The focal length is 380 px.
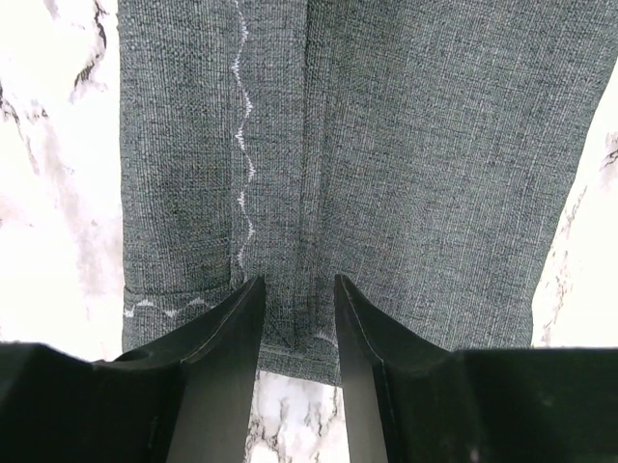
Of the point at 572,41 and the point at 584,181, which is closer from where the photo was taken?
the point at 572,41

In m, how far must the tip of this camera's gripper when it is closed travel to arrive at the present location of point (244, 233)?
0.028

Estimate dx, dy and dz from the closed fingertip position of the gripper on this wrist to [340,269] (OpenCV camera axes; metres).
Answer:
(0.018, -0.005, 0.007)

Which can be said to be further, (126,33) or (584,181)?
(584,181)

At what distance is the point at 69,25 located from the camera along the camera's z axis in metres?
0.126

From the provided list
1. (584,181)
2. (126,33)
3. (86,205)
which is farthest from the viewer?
(584,181)

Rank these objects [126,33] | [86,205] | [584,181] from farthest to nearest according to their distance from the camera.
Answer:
[584,181] > [86,205] > [126,33]

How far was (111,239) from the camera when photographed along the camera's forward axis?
14.7cm

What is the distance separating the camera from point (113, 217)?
145 mm

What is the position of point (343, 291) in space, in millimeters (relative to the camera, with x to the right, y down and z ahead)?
(10, 18, 121)

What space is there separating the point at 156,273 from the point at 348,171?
0.272 ft

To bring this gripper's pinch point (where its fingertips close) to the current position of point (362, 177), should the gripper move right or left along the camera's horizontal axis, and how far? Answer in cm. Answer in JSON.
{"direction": "right", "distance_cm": 2.6}

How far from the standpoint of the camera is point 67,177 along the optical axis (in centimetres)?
13.9

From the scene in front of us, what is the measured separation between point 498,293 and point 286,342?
0.311 ft

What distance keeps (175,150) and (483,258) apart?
0.130 metres

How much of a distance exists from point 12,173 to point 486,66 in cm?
18.1

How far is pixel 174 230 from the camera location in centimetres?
14.1

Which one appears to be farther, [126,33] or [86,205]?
[86,205]

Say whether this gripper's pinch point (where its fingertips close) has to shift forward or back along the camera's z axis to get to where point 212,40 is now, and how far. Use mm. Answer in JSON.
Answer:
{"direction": "back", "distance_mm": 24}

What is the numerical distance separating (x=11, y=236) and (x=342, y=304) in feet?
0.420

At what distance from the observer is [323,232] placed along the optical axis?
5.98 inches

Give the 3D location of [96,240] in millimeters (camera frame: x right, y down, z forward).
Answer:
(-84, 2, 147)

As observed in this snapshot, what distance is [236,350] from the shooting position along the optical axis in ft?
0.347

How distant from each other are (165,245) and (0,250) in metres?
0.064

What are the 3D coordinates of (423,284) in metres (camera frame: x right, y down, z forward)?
(0.048, 0.020, 0.161)

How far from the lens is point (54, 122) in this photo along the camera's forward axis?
0.133 m

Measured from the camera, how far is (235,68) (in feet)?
0.423
